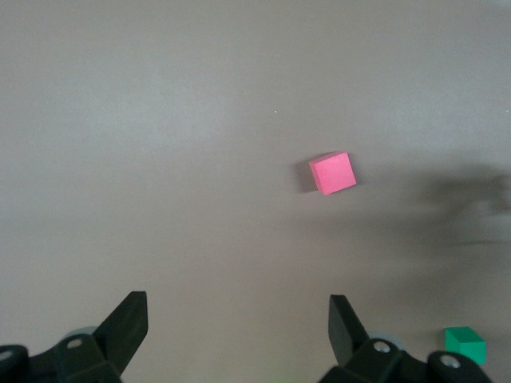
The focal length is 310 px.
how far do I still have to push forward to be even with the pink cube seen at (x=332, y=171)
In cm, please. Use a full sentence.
To be level with the pink cube seen at (x=332, y=171), the gripper must still advance 38.2 centimeters.

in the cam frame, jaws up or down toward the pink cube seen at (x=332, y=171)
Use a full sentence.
To be aimed dead at the pink cube seen at (x=332, y=171), I should move in my camera view up.

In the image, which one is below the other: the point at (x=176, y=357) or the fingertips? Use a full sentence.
The point at (x=176, y=357) appears below the fingertips in the image.

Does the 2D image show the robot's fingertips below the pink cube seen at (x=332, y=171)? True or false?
True.

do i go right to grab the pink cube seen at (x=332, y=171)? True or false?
true

